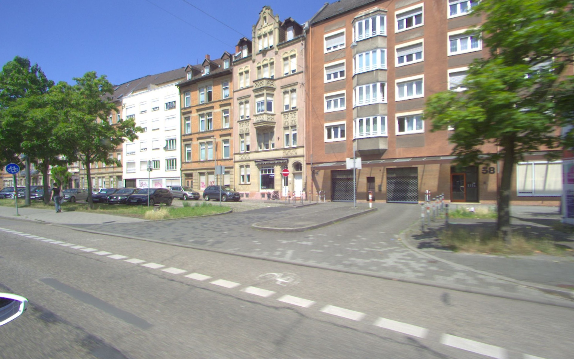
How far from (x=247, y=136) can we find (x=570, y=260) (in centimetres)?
3054

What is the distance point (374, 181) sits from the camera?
2548 cm

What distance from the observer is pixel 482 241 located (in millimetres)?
7108

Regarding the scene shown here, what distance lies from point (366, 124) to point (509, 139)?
1908 cm

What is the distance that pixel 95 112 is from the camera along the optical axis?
18.1 meters

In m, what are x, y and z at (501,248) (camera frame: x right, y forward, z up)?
(4.73, 6.49, -1.34)

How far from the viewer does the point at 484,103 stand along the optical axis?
5941 millimetres

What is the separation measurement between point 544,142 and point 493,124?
232 centimetres

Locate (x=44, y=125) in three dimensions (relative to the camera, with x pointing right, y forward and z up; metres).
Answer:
(-16.54, 20.04, 3.89)

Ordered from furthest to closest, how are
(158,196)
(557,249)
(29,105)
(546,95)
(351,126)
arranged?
(351,126) > (158,196) > (29,105) > (557,249) > (546,95)

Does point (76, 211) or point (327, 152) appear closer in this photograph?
point (76, 211)

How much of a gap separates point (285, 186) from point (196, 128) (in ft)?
45.5

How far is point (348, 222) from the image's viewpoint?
42.7 feet

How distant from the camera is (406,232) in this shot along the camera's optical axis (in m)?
9.93

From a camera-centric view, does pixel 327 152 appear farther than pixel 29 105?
Yes

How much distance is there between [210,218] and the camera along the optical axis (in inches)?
596

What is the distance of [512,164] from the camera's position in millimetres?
6630

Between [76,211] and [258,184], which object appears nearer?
[76,211]

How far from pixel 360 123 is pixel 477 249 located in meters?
20.0

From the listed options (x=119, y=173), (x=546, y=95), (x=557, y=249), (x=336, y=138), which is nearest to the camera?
(x=546, y=95)

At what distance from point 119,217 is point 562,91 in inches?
673

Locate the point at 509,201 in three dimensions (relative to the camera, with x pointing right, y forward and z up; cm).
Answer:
(507, 669, -37)

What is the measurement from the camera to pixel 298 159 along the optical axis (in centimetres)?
2934
